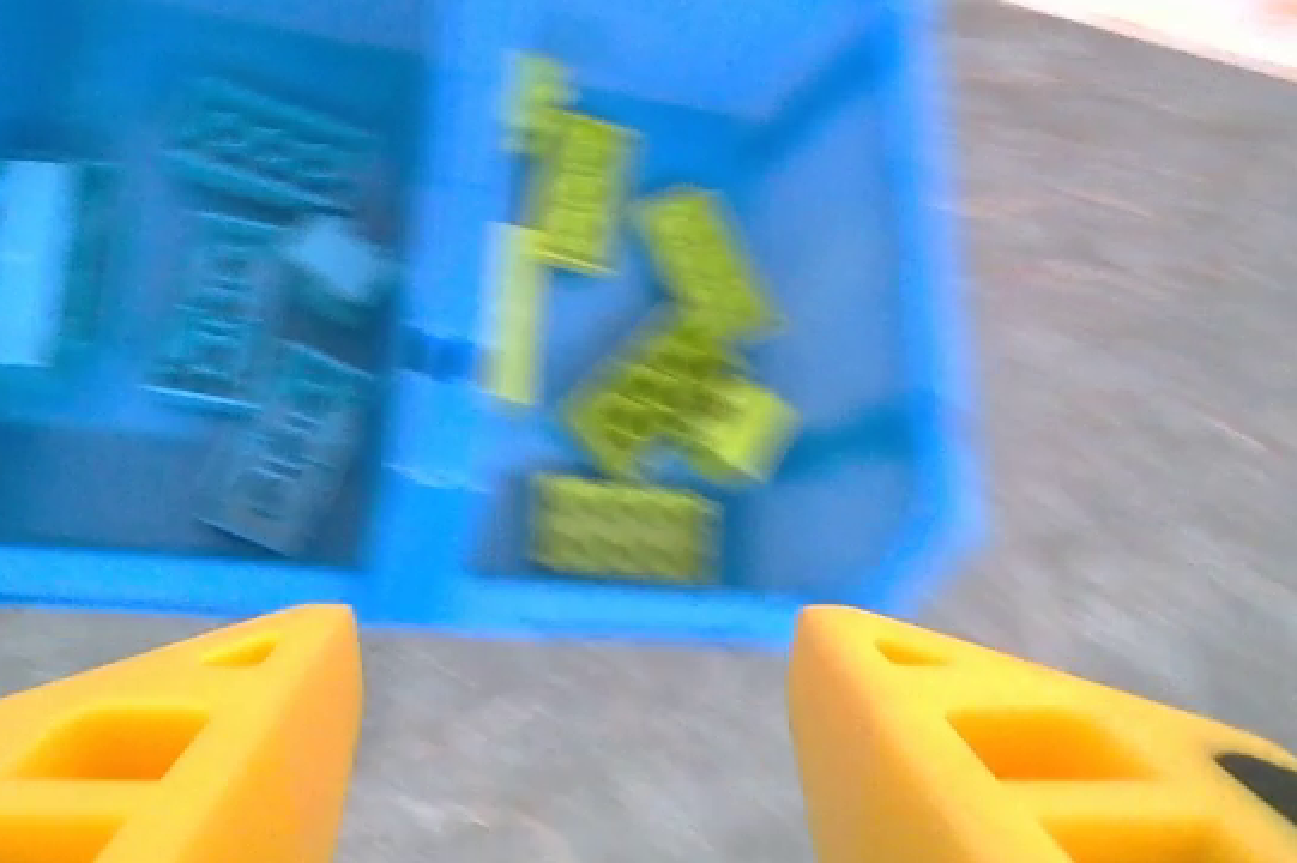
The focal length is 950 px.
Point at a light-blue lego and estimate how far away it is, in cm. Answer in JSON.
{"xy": [245, 142], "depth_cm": 33.4}
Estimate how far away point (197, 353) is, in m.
0.326
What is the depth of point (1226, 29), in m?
0.542
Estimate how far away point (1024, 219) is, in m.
0.457
